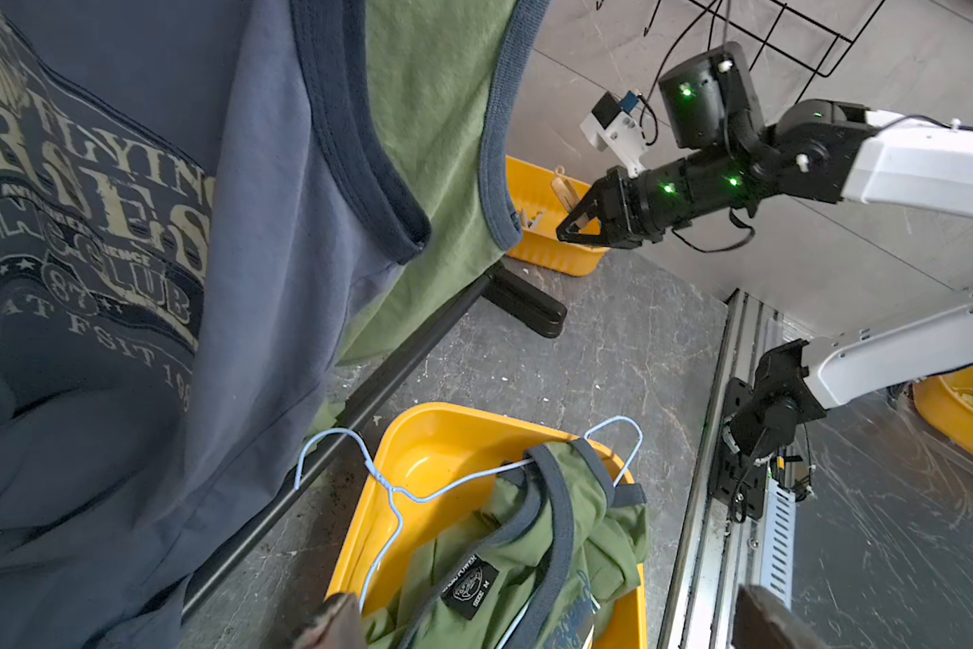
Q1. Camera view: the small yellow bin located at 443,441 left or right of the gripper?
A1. left

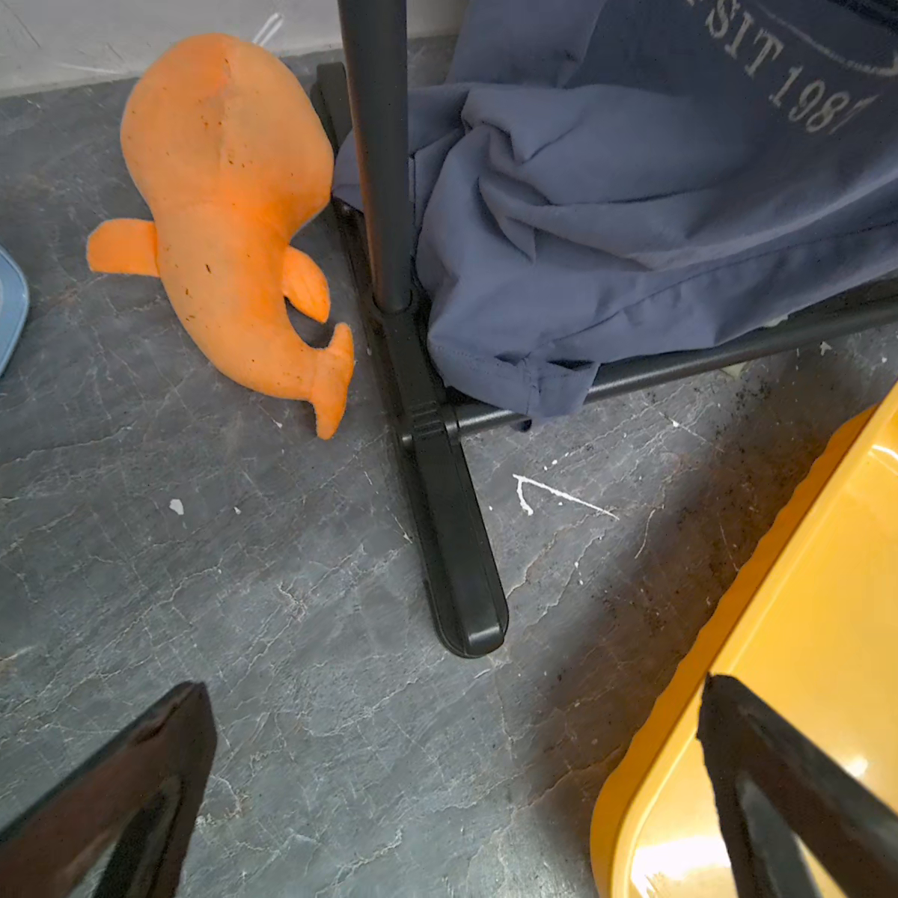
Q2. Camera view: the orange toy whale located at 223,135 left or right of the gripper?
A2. left

